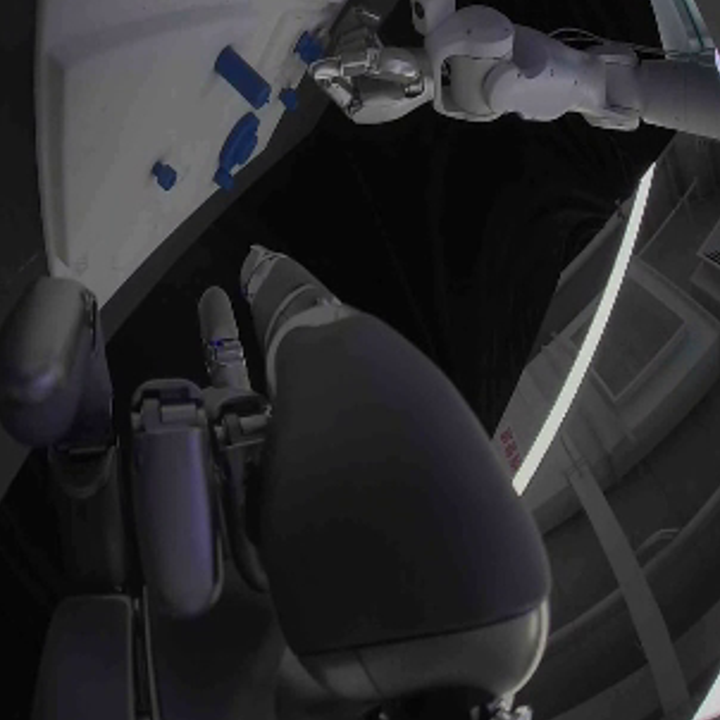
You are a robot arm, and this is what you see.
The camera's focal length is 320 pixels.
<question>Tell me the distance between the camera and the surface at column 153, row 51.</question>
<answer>approximately 0.098 meters</answer>
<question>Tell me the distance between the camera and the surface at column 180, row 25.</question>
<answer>approximately 0.105 meters</answer>
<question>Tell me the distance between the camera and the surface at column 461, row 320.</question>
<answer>approximately 0.945 meters</answer>
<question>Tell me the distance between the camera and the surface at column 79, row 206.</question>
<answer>approximately 0.113 meters</answer>
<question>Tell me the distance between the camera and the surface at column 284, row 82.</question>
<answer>approximately 0.319 meters</answer>
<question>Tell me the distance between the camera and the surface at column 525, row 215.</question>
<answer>approximately 0.975 meters</answer>
